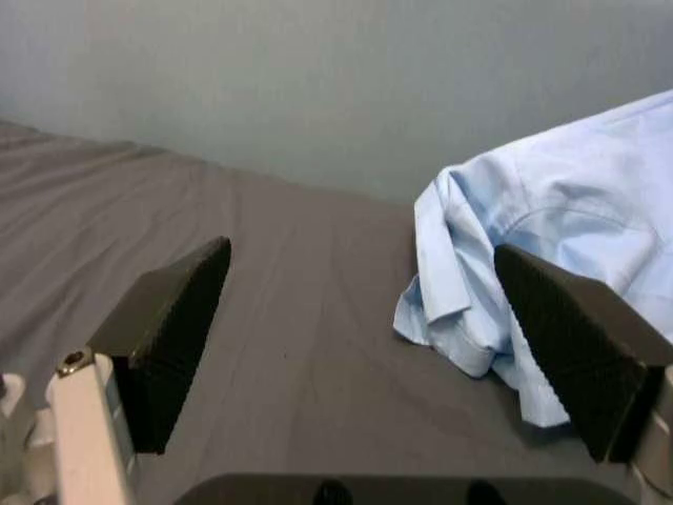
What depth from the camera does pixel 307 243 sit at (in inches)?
18.98

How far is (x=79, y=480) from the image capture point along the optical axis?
0.183 feet

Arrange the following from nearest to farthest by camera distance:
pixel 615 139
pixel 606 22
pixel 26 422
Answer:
pixel 26 422, pixel 615 139, pixel 606 22

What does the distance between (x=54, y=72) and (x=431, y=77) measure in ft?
2.628

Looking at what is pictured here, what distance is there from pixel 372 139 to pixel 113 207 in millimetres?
468

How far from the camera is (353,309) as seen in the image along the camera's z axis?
0.396 metres

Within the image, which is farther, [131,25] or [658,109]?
[131,25]

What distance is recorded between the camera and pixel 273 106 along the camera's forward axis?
699 mm

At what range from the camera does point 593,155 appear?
0.379 meters

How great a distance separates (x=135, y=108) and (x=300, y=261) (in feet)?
1.774

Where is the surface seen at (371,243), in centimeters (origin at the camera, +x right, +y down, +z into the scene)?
(5.5, -1.3, 49.8)

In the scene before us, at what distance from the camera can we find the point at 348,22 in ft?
2.084

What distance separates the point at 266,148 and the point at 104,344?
683 millimetres

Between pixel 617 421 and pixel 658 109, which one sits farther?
pixel 658 109

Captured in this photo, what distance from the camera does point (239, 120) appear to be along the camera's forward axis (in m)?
0.716

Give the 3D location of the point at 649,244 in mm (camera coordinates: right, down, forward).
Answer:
(317, -8, 339)

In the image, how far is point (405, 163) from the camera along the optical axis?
0.704 meters

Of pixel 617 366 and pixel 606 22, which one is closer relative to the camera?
pixel 617 366

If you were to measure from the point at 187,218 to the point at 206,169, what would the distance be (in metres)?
0.176

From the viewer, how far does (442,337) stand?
1.175 feet

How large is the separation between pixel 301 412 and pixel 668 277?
0.362 m

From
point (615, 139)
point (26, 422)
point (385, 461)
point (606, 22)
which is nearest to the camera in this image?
point (26, 422)

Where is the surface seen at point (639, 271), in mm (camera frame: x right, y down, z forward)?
(296, 12, 326)
